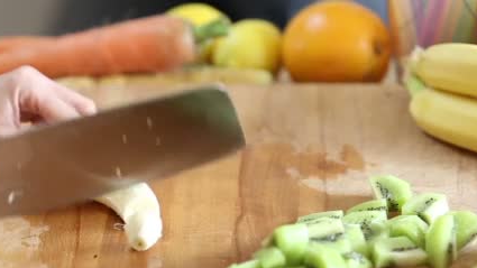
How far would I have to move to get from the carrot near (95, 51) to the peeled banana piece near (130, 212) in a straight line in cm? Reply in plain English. About 32.4 cm.
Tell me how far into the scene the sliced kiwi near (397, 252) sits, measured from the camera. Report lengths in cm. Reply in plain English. About 88.0 cm.
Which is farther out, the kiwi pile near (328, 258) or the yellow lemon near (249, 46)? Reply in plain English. the yellow lemon
